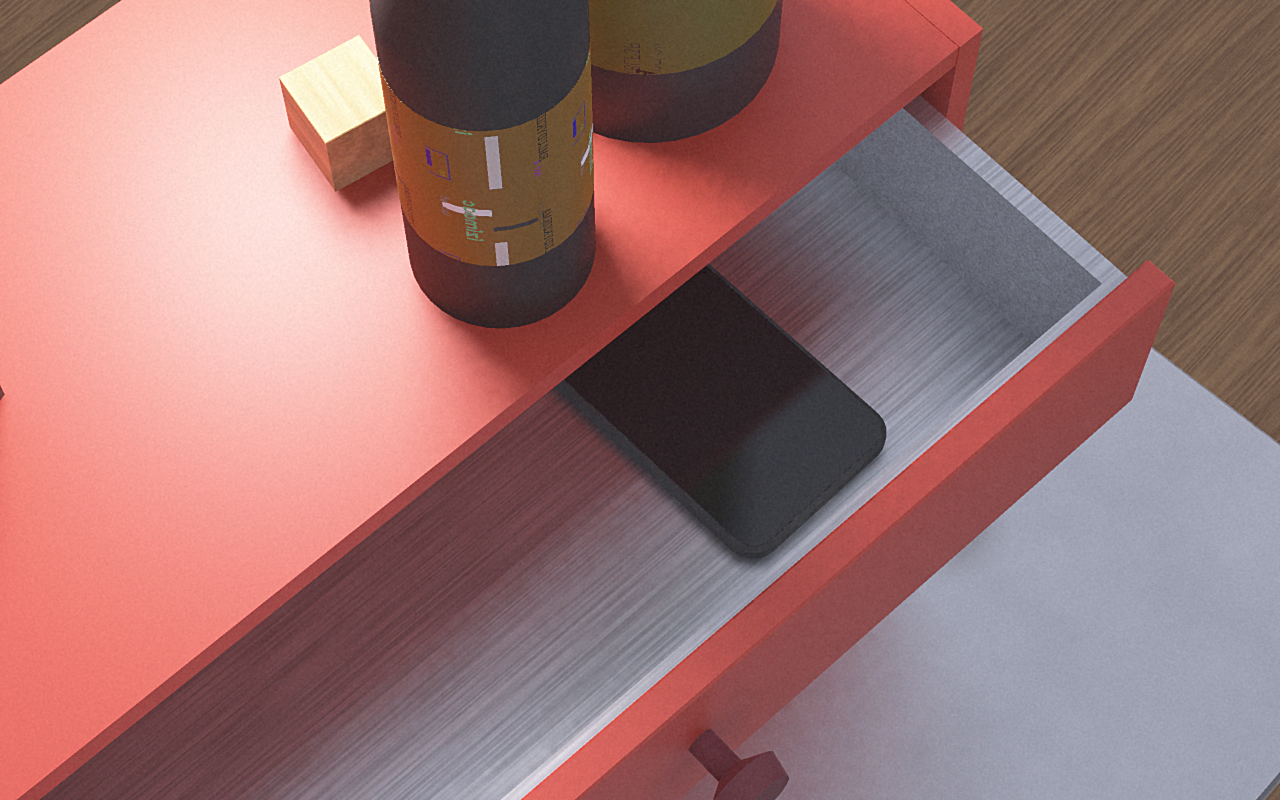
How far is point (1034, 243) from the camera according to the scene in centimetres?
88.5

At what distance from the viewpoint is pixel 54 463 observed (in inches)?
31.66

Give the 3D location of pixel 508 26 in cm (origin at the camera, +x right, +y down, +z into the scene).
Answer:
(-3.5, -9.9, 69.1)

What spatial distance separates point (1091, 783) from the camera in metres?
1.188

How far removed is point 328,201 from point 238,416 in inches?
3.19

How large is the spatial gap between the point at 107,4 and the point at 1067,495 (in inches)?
56.11

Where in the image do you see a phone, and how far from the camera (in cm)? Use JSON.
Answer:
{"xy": [728, 413], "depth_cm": 91.1}

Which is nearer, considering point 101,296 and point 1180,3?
point 101,296

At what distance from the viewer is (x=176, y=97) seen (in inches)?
34.02

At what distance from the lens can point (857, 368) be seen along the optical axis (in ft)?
3.047

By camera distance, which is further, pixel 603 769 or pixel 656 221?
pixel 656 221

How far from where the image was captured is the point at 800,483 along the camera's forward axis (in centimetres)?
89.9

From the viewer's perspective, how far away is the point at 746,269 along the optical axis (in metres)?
0.947

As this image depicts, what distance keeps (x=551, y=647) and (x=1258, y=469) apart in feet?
1.648

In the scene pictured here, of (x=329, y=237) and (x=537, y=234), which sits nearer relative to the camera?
(x=537, y=234)

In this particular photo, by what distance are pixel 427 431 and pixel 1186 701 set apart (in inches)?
20.64

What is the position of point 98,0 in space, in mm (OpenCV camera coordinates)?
(-502, -370, 2427)

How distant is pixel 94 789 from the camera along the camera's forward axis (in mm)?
859
